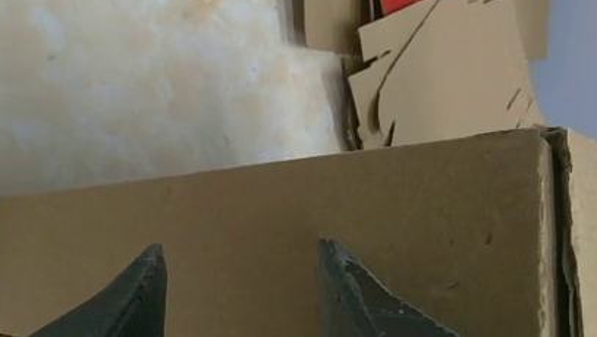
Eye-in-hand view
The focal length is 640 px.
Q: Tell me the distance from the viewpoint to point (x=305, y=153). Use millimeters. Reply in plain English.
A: The estimated depth of point (x=305, y=153) from the camera is 475 mm.
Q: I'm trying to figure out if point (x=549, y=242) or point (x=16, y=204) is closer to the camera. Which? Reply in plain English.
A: In this photo, of point (x=549, y=242) and point (x=16, y=204), the one closer to the camera is point (x=549, y=242).
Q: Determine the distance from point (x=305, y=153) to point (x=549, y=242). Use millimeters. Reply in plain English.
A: Between point (x=305, y=153) and point (x=549, y=242), the distance is 352 mm.
